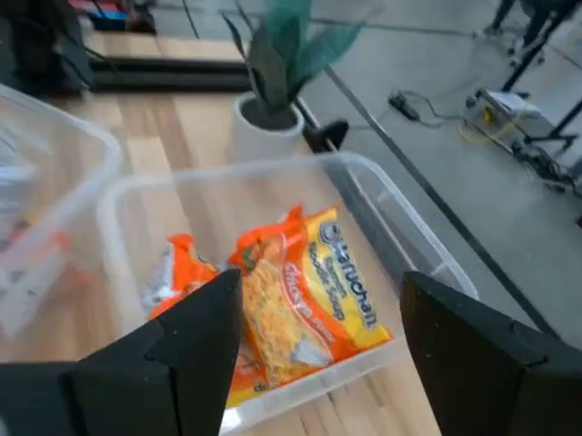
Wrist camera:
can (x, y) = Not in the image
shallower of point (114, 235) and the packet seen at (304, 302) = Point (114, 235)
